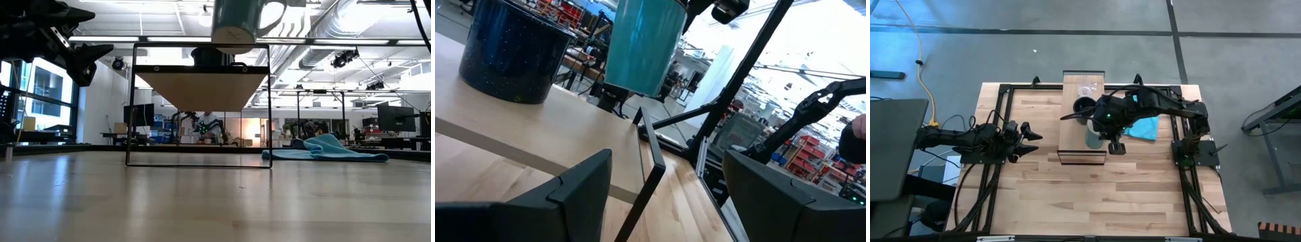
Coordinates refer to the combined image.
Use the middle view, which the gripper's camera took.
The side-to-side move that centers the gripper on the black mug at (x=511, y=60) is 148 mm left.
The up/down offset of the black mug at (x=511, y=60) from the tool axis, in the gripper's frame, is 40 mm up.
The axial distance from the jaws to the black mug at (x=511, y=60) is 123 mm.
